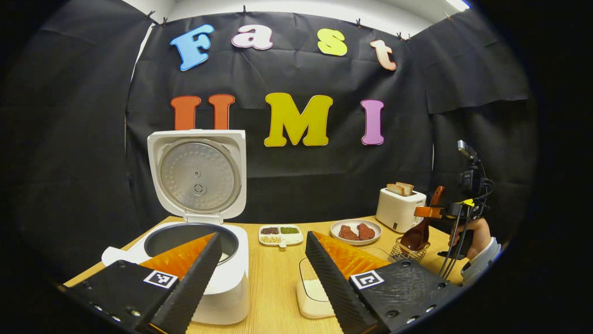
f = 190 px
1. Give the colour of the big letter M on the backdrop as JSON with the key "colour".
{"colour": "yellow"}
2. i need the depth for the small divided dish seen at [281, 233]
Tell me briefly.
Somewhere near 613 mm.
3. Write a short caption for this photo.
Gripper facing an open rice cooker and food
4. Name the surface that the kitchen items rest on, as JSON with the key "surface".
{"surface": "light wooden table"}
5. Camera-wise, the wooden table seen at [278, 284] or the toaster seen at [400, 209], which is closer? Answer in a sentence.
The wooden table is closer to the camera.
